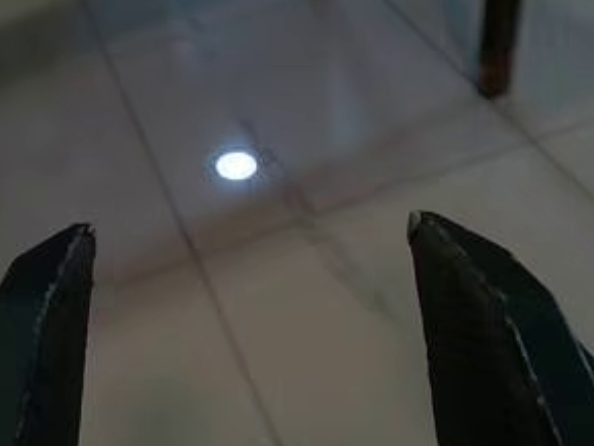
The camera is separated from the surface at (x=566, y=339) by 3in.
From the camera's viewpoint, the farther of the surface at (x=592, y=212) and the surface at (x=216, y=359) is the surface at (x=592, y=212).
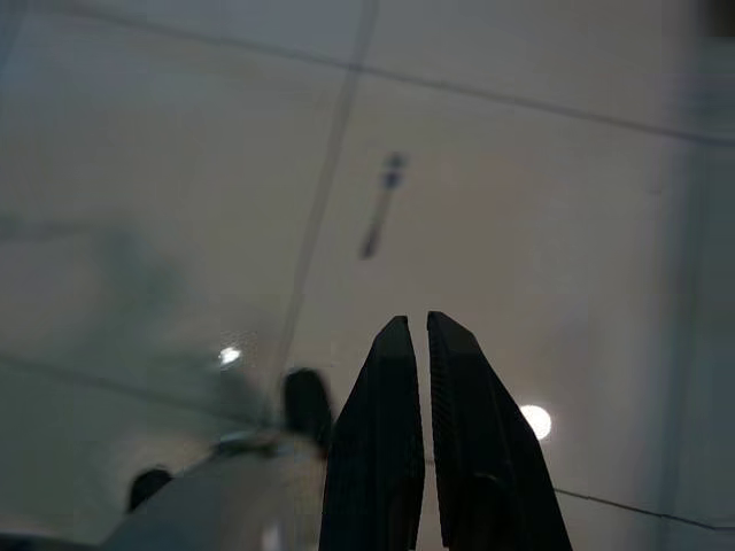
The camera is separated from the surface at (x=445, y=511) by 3in.
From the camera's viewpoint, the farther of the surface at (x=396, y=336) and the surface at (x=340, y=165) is the surface at (x=340, y=165).
